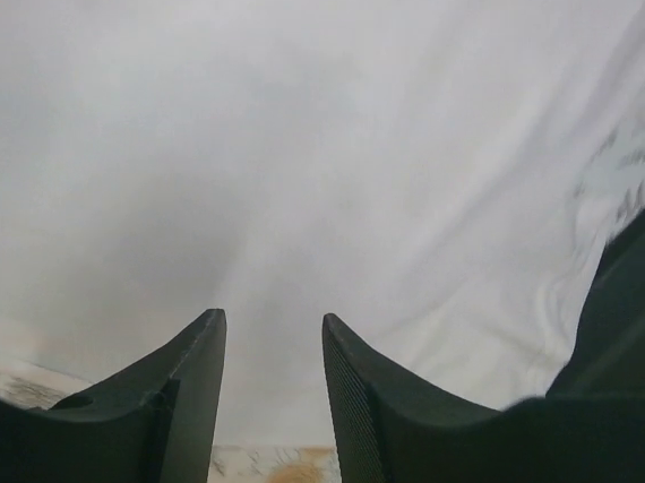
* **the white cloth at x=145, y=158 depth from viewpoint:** 0.19 m.
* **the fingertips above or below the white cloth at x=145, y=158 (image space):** Below.
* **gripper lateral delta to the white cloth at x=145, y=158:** Left: 0.06 m.
